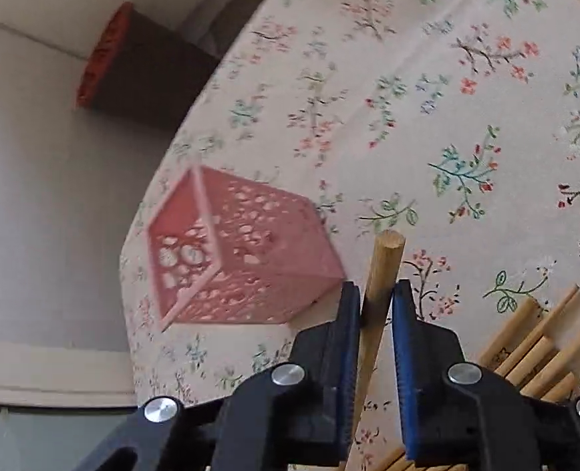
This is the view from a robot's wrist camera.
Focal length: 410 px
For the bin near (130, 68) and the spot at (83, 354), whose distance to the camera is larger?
the bin near (130, 68)
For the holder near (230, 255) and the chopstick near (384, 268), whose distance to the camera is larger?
the holder
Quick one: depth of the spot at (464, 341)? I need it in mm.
199 millimetres
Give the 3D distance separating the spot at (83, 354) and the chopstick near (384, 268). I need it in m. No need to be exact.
0.51 metres
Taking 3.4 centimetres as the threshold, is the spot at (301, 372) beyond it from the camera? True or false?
true
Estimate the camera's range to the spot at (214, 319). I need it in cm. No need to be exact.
25 centimetres
